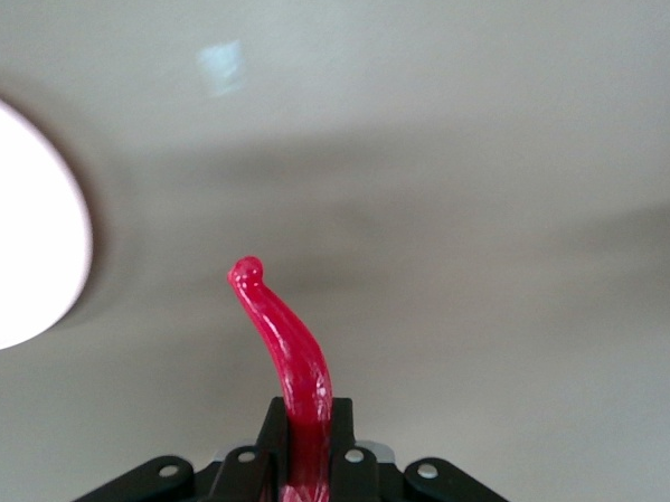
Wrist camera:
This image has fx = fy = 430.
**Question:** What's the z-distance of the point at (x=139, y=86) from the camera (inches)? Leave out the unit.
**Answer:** 11.7

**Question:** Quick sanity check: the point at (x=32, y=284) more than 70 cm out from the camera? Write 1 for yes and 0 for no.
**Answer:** 0

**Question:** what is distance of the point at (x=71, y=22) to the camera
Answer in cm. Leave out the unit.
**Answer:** 28.1

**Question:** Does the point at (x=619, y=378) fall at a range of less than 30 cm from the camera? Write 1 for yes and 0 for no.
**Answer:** 0

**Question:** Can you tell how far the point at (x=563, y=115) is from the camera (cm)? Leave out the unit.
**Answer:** 32.9

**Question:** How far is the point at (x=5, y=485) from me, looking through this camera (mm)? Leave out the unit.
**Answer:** 398

